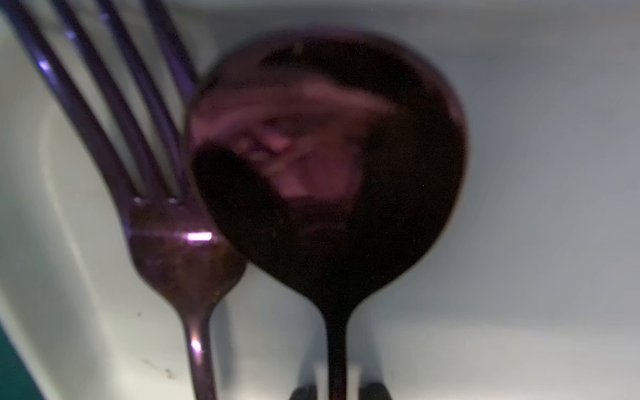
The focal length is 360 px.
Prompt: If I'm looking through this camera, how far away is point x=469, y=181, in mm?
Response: 66 millimetres

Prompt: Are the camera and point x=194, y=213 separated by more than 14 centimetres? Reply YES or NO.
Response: NO

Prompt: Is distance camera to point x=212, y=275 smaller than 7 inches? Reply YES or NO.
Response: YES

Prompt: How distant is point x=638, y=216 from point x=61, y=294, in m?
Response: 0.116 metres

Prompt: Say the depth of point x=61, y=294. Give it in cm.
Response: 7.7 centimetres

